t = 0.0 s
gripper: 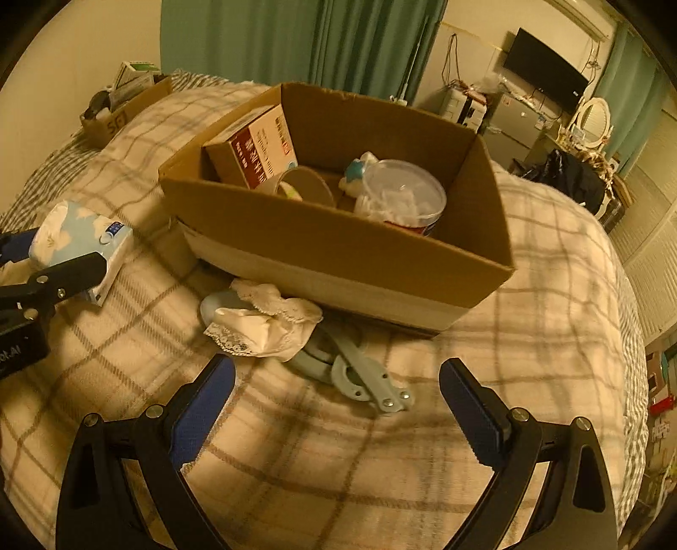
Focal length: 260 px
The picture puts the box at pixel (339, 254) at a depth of 135 mm.
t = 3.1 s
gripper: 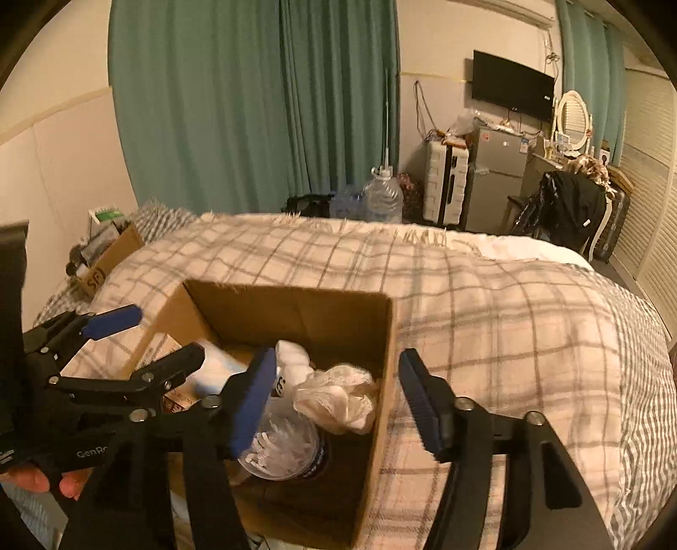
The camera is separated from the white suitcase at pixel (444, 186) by 1591 mm.
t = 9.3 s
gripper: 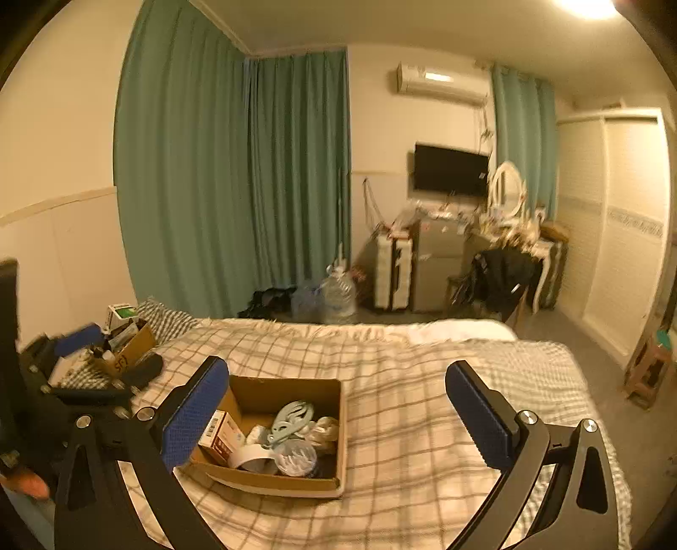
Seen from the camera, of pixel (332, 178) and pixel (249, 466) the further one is pixel (332, 178).
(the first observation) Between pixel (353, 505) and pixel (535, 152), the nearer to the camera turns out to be pixel (353, 505).
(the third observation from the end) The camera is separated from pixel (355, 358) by 176 mm.
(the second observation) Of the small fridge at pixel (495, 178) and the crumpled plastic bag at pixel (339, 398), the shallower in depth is the crumpled plastic bag.
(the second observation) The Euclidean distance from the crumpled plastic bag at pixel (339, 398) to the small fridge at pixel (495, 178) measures 1883 mm.
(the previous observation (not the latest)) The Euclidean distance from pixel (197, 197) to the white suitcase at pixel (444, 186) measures 1522 mm.
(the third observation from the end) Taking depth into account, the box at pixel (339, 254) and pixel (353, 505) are 136 mm apart.
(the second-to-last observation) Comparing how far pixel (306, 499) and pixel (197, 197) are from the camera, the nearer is pixel (306, 499).
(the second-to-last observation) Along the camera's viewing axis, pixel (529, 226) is 987 mm out.
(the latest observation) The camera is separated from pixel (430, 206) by 2185 mm.
